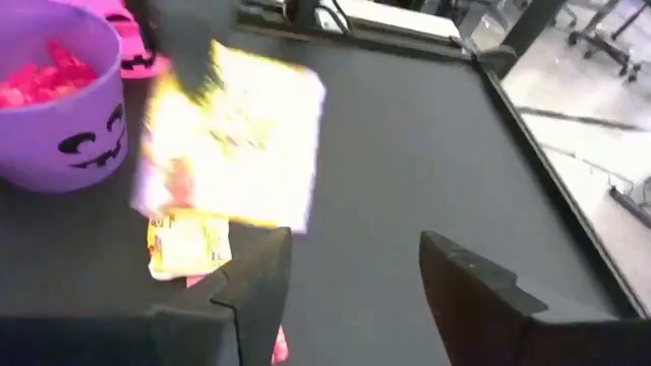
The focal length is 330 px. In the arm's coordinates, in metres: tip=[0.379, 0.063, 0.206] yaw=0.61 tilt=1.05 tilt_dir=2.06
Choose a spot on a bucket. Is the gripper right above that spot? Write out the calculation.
Bucket: at (64, 133)
Where the gripper would land: (289, 365)
Gap right in the image ≈ -0.195 m
Gap up in the image ≈ 0.134 m
Image right, in the arm's axes = (cos(yaw), sin(yaw)) = (cos(0.61), sin(0.61)) = (0.820, 0.573)
Image up, in the arm's axes = (-sin(yaw), cos(yaw)) = (-0.573, 0.820)
Move = gap right × image right + gap up × image up = -0.195 × (0.820, 0.573) + 0.134 × (-0.573, 0.820) = (-0.237, -0.002) m
New position = tip + move = (0.379, 0.063) + (-0.237, -0.002) = (0.142, 0.061) m
Distance to move = √((-0.237)² + (-0.002)²) = 0.237 m
Lined up (within 0.02 m)? 0.237 ≥ 0.02, so no
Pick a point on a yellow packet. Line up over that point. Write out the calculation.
Yellow packet: at (188, 245)
Where the gripper would land: (289, 365)
Gap right in the image ≈ -0.100 m
Gap up in the image ≈ 0.088 m
Image right, in the arm's axes = (cos(yaw), sin(yaw)) = (cos(0.61), sin(0.61)) = (0.820, 0.573)
Image up, in the arm's axes = (-sin(yaw), cos(yaw)) = (-0.573, 0.820)
Move = gap right × image right + gap up × image up = -0.100 × (0.820, 0.573) + 0.088 × (-0.573, 0.820) = (-0.132, 0.015) m
New position = tip + move = (0.379, 0.063) + (-0.132, 0.015) = (0.247, 0.078) m
Distance to move = √((-0.132)² + 0.015²) = 0.133 m
Lined up before moving (within 0.02 m)? 0.133 ≥ 0.02, so no
